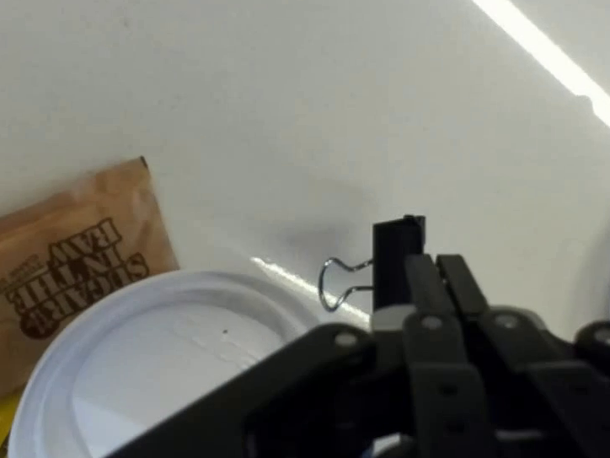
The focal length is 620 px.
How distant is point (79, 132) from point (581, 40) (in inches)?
7.01

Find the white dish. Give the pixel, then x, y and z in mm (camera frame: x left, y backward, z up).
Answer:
[153,382], at (44, -184, -45)

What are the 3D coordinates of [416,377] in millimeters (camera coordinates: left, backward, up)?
(-18, -101, -24)

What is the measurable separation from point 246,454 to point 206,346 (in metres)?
0.096

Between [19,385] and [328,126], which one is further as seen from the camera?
[328,126]

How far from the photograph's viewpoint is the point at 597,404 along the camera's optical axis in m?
0.094

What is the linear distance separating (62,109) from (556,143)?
0.562ft

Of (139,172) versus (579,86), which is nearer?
(139,172)

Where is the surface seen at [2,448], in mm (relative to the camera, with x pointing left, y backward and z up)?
(81, -170, -59)

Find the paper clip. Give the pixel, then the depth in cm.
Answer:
(394,263), 17.2 cm

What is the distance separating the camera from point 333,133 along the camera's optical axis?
7.70 inches

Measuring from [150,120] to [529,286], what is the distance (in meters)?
0.154

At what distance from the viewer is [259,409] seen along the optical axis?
10.0cm

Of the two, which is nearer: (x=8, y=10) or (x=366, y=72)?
(x=8, y=10)

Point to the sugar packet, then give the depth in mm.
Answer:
[56, 263], 165 mm

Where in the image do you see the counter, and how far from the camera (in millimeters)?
(287, 61), 185 millimeters

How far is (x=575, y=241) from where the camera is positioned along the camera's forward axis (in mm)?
242

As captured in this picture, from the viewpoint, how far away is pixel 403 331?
0.126m

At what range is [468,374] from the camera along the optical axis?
0.335 ft

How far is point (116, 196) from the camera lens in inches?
6.62

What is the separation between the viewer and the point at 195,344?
0.186 m
